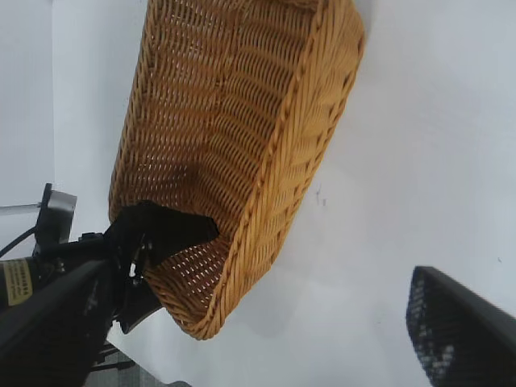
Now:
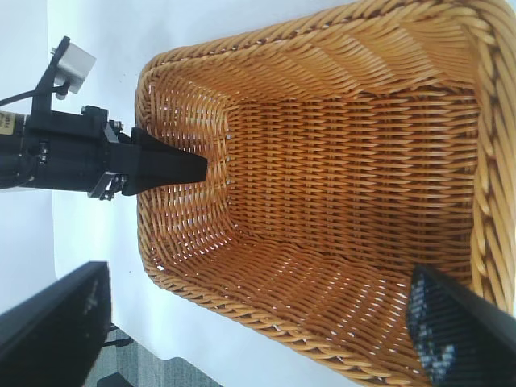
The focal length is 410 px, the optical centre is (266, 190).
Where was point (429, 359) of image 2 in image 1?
on the gripper
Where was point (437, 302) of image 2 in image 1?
on the gripper
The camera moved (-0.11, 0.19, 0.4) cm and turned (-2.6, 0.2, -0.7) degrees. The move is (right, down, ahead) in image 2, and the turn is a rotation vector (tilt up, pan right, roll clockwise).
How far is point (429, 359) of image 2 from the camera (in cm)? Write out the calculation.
Same point in image 1: it moves with the camera, so can't triangulate
Estimated depth ≈ 11.0 cm
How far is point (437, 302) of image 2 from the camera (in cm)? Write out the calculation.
Same point in image 1: it moves with the camera, so can't triangulate
Estimated depth ≈ 10.6 cm
